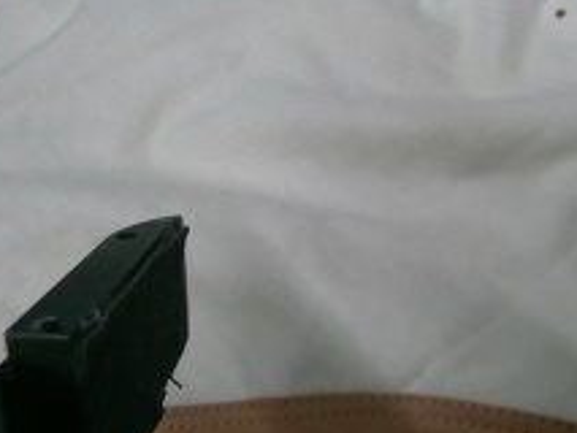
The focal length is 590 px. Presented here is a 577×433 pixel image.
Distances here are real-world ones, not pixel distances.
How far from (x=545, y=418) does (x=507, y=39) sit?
0.313ft

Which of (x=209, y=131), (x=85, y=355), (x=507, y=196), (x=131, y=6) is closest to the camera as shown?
(x=85, y=355)

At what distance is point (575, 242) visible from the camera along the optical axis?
12.3cm

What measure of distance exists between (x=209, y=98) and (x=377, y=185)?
5.4cm

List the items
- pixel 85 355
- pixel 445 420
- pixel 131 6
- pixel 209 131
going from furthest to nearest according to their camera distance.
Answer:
pixel 131 6
pixel 209 131
pixel 445 420
pixel 85 355

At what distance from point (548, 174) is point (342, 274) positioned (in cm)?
5.3

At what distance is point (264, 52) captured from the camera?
165mm

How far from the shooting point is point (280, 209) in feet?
0.47

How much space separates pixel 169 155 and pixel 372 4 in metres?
0.07

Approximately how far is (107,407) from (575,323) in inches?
3.62

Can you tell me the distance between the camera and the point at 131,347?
0.07 metres

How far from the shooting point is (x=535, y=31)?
149 millimetres

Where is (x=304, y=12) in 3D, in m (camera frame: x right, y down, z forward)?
(0.005, -0.059, 0.168)

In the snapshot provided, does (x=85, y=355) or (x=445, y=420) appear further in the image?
(x=445, y=420)

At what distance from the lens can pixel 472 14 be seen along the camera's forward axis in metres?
0.16

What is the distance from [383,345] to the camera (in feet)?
0.40

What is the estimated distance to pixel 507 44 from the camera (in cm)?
14.9

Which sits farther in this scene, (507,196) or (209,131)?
(209,131)

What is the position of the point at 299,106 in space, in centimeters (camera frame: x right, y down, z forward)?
(0.3, -2.9, 15.4)

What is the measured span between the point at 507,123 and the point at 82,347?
0.367 ft

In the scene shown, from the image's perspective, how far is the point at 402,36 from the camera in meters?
0.16

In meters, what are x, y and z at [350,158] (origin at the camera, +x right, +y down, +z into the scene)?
(0.016, -0.014, 0.144)

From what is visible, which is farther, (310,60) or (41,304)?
(310,60)
